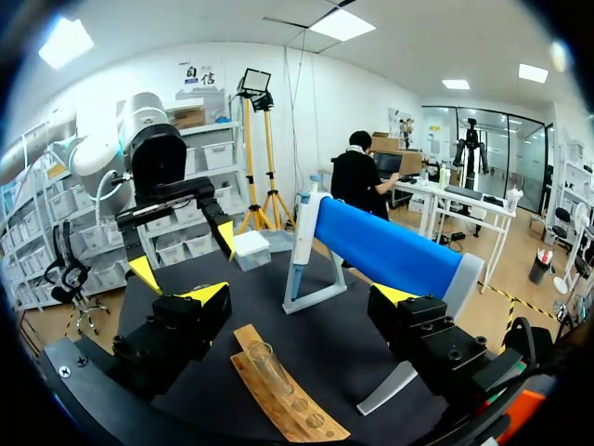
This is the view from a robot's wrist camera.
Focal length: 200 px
[INFO] depth reading for the blue pipette near (299, 243): 0.30 meters
[INFO] depth of point (257, 148): 2.27 meters
[INFO] range the blue pipette near (299, 243) to point (257, 148): 2.23 meters
[INFO] point (423, 199) camera range: 2.93 meters
[INFO] sensor-to-point (306, 205) distance: 0.29 meters
[INFO] estimated depth of point (313, 54): 2.27 meters
